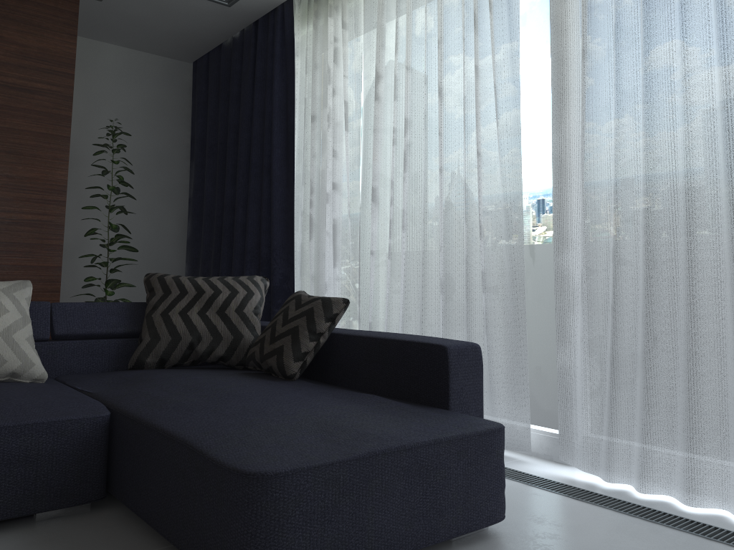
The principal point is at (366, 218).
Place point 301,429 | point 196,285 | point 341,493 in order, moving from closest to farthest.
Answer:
point 341,493, point 301,429, point 196,285

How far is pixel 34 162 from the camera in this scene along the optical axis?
3568 mm

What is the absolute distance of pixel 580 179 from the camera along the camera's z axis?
2436mm

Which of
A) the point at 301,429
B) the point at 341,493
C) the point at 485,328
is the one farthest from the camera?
the point at 485,328

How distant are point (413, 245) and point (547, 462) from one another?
1.17 meters

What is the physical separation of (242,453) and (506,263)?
5.19 ft

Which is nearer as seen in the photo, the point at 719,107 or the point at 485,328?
the point at 719,107

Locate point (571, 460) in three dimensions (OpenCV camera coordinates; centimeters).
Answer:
(75, 89, 233)

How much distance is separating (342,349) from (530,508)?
34.7 inches

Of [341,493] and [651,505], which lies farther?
[651,505]

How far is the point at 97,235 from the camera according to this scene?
475 centimetres

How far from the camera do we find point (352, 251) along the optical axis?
3547mm

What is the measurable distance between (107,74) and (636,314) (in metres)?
4.24

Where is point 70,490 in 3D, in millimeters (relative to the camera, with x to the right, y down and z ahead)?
(-861, 792, 1839)

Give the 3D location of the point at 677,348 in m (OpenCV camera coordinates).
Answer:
(1.02, 0.43, 2.09)

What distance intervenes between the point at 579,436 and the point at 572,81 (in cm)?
134

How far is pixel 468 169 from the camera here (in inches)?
114

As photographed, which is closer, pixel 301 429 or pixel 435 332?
pixel 301 429

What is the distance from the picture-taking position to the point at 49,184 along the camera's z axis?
3.61 meters

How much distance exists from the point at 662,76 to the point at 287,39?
2.61m

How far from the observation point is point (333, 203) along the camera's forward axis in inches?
144

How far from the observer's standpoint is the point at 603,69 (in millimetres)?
2366

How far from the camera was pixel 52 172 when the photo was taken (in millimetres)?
3624
